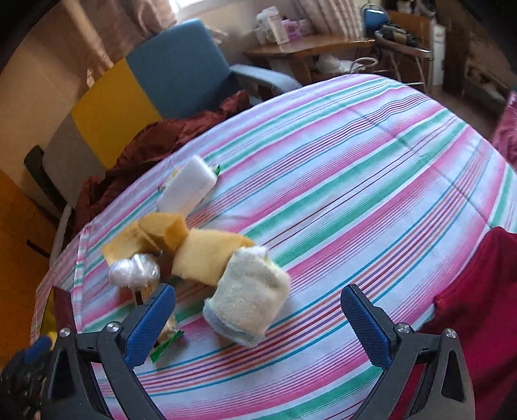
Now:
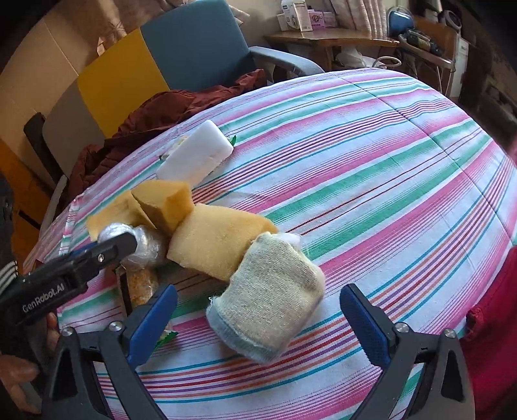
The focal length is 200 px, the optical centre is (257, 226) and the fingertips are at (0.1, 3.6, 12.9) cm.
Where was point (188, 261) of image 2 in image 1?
[186, 274]
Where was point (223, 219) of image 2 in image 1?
[211, 240]
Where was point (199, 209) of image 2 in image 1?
[192, 233]
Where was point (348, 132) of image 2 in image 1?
[316, 149]
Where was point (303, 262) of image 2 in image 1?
[267, 267]
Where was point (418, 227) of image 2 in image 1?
[378, 228]
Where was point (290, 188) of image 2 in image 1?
[265, 208]
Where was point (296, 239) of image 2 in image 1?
[263, 250]
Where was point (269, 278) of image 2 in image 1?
[242, 280]
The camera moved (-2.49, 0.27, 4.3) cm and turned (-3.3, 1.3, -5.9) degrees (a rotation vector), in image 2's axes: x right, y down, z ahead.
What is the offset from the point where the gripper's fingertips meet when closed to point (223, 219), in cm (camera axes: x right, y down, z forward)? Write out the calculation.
Match in image 1: (211, 240)
Lens distortion: too large to triangulate
Depth ~ 14.9 cm
Right of the camera = (x - centre x) * depth / focal length = (223 - 257) * 14.9 / 200 = -2.5 cm
Down from the camera = (y - centre y) * depth / focal length = (219 - 226) * 14.9 / 200 = -0.5 cm
From the fingertips = (right, down, depth) - fingertips = (-2.5, -0.5, 14.9) - (0.1, 3.6, 12.9) = (-2.6, -4.1, 2.0) cm
Between the fingers? no
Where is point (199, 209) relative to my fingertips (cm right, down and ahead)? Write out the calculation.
Match in image 1: (192, 233)
Lens distortion: too large to triangulate
Depth ~ 16.2 cm
Right of the camera ~ -4.9 cm
Down from the camera ~ -1.4 cm
From the fingertips = (right, down, depth) - fingertips = (-4.9, -1.4, 16.2) - (0.1, 3.6, 12.9) = (-5.0, -5.0, 3.3) cm
Between the fingers? no
